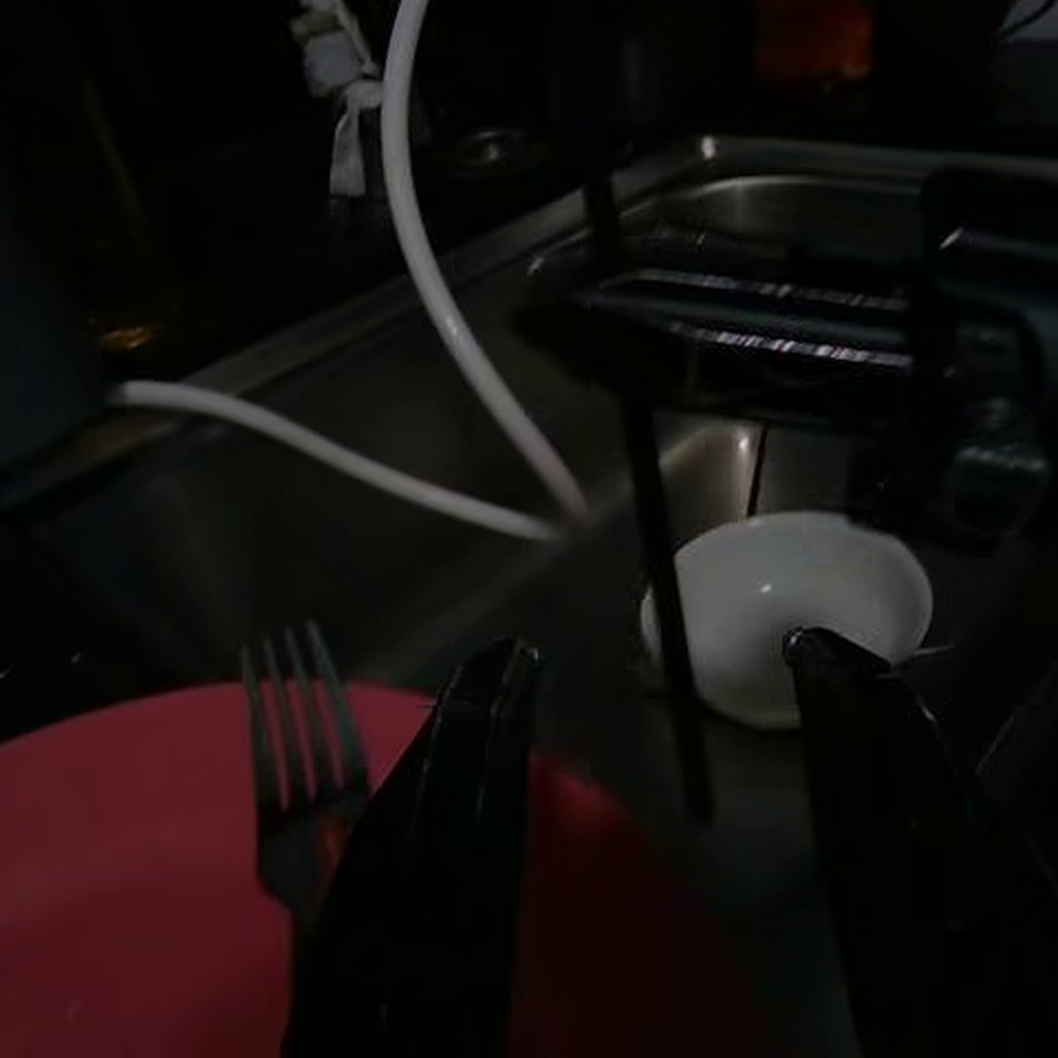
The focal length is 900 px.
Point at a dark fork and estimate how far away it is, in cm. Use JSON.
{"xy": [309, 810], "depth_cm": 16.9}
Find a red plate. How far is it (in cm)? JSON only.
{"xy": [78, 909], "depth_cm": 17.1}
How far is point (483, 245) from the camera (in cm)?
50.4
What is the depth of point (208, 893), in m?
0.172
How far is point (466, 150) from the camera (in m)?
0.549
